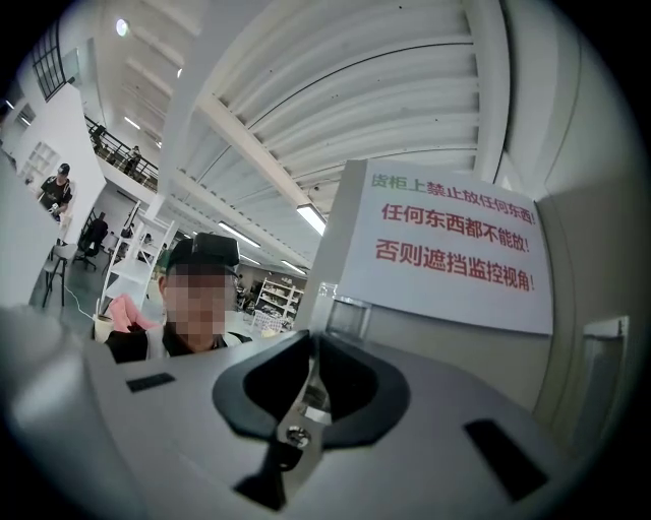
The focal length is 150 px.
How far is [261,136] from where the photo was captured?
123.1cm

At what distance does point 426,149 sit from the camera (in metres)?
0.900

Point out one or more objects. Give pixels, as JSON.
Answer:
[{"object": "printed paper sign", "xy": [448, 250]}]

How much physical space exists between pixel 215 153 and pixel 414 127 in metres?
2.217

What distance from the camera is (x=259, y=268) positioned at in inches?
198.66

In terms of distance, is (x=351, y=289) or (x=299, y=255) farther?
(x=299, y=255)

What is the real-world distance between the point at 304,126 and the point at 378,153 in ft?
2.181

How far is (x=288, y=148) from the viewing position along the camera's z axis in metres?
1.320

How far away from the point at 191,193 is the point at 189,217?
1.712 m

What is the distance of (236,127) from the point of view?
3.488 feet

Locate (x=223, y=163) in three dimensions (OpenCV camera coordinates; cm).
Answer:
(-130.5, -131.2, 169.8)

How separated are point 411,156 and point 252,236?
11.751 ft

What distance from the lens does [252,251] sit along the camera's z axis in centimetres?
441.1

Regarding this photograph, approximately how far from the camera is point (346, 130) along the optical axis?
3.281 feet

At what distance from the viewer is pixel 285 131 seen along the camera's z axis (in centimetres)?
113.7

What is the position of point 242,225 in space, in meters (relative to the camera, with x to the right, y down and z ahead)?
(-1.753, -0.762, 3.276)

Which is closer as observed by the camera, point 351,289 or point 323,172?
point 351,289

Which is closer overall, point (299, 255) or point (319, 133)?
point (319, 133)
